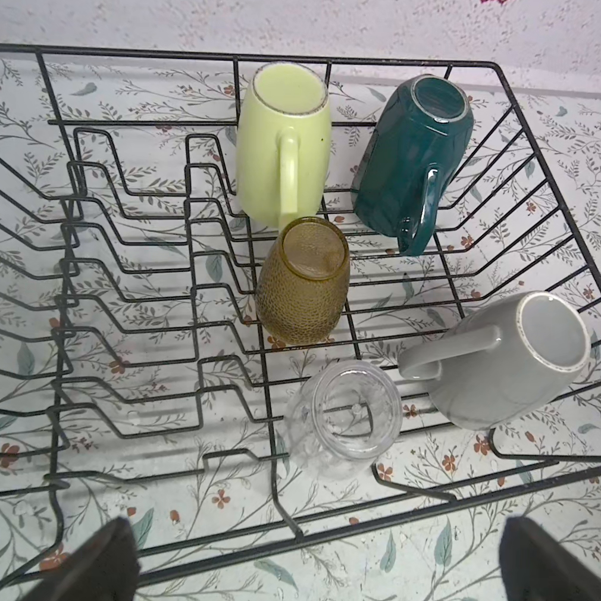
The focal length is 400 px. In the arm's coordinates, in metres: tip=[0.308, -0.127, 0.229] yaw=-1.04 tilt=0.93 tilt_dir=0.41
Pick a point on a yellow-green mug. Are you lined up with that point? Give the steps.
Yellow-green mug: at (284, 116)
Where the gripper would land if it went straight down: (270, 530)
Offset right in the picture ≈ -0.009 m (measured parallel to the ground, though from here the point appears right of the landing spot)
Offset up in the picture ≈ 0.246 m
Picture right, in the arm's axes = (cos(yaw), sin(yaw)) = (cos(-1.04), sin(-1.04)) = (0.506, -0.862)
Picture up, in the arm's axes = (-sin(yaw), cos(yaw)) = (0.862, 0.506)
Move = offset right * picture right + offset up * picture up = -0.009 * (0.506, -0.862) + 0.246 * (0.862, 0.506) = (0.207, 0.132) m
New position = tip + move = (0.308, -0.127) + (0.207, 0.132) = (0.515, 0.005) m
Distance to move = sqrt(0.207^2 + 0.132^2) = 0.246 m
Lined up (within 0.02 m)? 0.246 >= 0.02, so no
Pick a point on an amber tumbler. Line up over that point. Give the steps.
Amber tumbler: at (304, 275)
Where the gripper would land if it went straight down: (270, 530)
Offset right in the picture ≈ 0.009 m
Offset up in the picture ≈ 0.141 m
Picture right, in the arm's axes = (cos(yaw), sin(yaw)) = (cos(-1.04), sin(-1.04)) = (0.506, -0.862)
Picture up, in the arm's axes = (-sin(yaw), cos(yaw)) = (0.862, 0.506)
Move = offset right * picture right + offset up * picture up = 0.009 * (0.506, -0.862) + 0.141 * (0.862, 0.506) = (0.126, 0.064) m
New position = tip + move = (0.308, -0.127) + (0.126, 0.064) = (0.434, -0.063) m
Distance to move = sqrt(0.126^2 + 0.064^2) = 0.141 m
Already lined up (within 0.02 m)? 0.141 >= 0.02, so no
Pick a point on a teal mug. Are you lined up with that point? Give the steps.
Teal mug: at (419, 141)
Where the gripper would land if it went straight down: (270, 530)
Offset right in the picture ≈ 0.094 m
Offset up in the picture ≈ 0.247 m
Picture right, in the arm's axes = (cos(yaw), sin(yaw)) = (cos(-1.04), sin(-1.04)) = (0.506, -0.862)
Picture up, in the arm's axes = (-sin(yaw), cos(yaw)) = (0.862, 0.506)
Move = offset right * picture right + offset up * picture up = 0.094 * (0.506, -0.862) + 0.247 * (0.862, 0.506) = (0.260, 0.044) m
New position = tip + move = (0.308, -0.127) + (0.260, 0.044) = (0.568, -0.083) m
Distance to move = sqrt(0.260^2 + 0.044^2) = 0.264 m
Lined up (within 0.02 m)? 0.264 >= 0.02, so no
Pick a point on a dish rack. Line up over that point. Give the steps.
Dish rack: at (66, 384)
Where the gripper would land if it went straight down: (270, 530)
Offset right in the picture ≈ -0.159 m
Offset up in the picture ≈ 0.096 m
Picture right, in the arm's axes = (cos(yaw), sin(yaw)) = (cos(-1.04), sin(-1.04)) = (0.506, -0.862)
Picture up, in the arm's axes = (-sin(yaw), cos(yaw)) = (0.862, 0.506)
Move = offset right * picture right + offset up * picture up = -0.159 * (0.506, -0.862) + 0.096 * (0.862, 0.506) = (0.002, 0.186) m
New position = tip + move = (0.308, -0.127) + (0.002, 0.186) = (0.310, 0.059) m
Distance to move = sqrt(0.002^2 + 0.186^2) = 0.186 m
Already lined up (within 0.02 m)? 0.186 >= 0.02, so no
